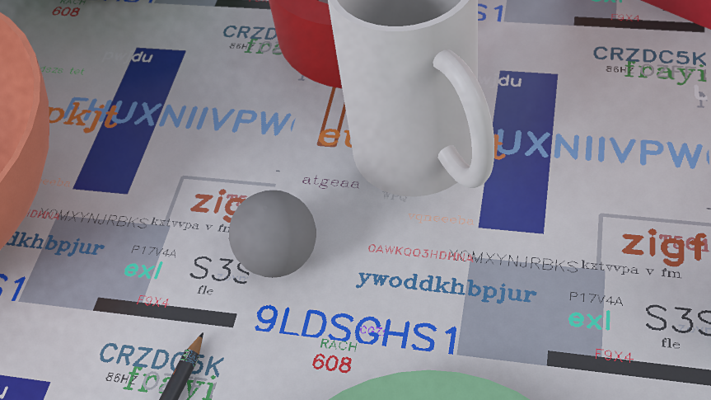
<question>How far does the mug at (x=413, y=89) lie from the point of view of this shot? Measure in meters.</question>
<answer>~0.423 meters</answer>
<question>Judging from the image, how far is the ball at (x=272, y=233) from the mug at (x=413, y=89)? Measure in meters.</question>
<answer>~0.091 meters</answer>
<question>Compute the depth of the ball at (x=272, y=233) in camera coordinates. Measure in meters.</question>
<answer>~0.434 meters</answer>
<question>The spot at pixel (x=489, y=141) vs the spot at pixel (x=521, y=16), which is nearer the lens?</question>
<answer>The spot at pixel (x=489, y=141)</answer>
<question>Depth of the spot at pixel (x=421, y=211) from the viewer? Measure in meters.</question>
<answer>~0.480 meters</answer>
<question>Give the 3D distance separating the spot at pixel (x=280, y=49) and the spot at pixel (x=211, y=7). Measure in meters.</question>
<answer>~0.063 meters</answer>
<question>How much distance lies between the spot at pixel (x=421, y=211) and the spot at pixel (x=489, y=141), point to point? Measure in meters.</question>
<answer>~0.081 meters</answer>
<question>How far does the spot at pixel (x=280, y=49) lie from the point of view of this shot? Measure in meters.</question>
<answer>~0.560 meters</answer>
